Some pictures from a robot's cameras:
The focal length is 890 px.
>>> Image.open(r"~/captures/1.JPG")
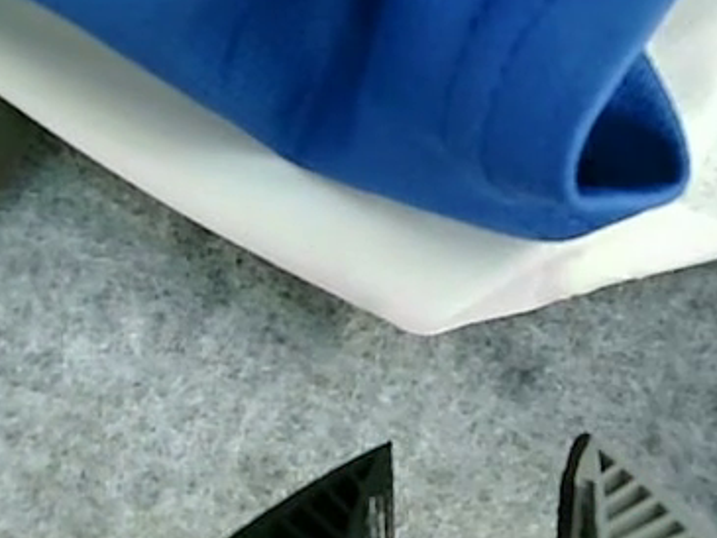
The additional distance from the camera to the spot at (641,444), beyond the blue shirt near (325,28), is three centimetres.
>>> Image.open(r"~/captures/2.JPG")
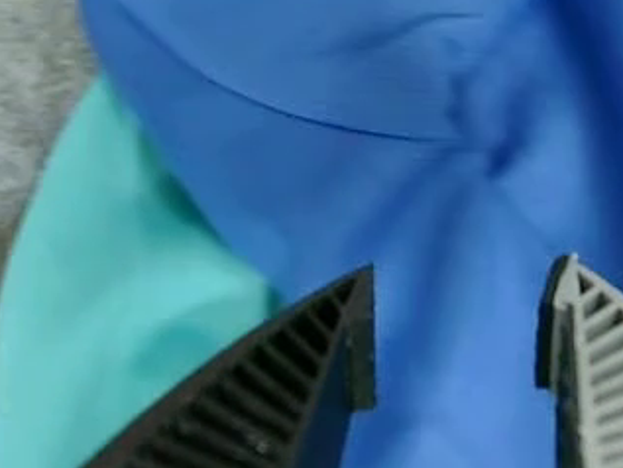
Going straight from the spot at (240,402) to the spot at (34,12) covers sixteen centimetres.
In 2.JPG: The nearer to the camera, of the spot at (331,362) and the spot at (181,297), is the spot at (331,362).
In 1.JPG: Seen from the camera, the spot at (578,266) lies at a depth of twelve centimetres.
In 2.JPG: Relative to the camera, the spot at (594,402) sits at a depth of ten centimetres.
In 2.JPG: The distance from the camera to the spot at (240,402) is ten centimetres.
